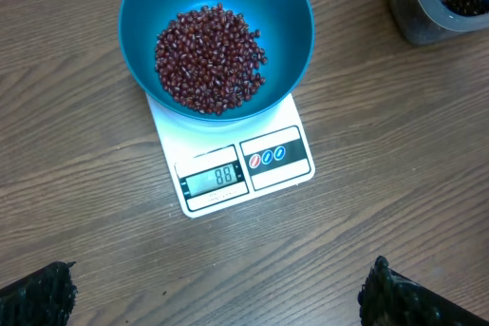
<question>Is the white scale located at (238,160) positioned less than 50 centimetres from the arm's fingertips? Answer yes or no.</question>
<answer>Yes</answer>
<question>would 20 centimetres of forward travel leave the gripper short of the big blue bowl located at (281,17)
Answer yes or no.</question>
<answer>Yes</answer>
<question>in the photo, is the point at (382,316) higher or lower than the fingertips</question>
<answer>Lower</answer>
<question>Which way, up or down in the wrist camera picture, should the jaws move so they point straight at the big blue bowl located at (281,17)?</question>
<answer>Up</answer>
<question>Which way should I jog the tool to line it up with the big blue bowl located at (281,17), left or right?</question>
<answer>Right</answer>
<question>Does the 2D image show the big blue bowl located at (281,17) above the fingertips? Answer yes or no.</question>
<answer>Yes</answer>
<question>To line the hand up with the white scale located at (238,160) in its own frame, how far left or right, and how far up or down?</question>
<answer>1.6 centimetres to the right, 6.3 centimetres down</answer>
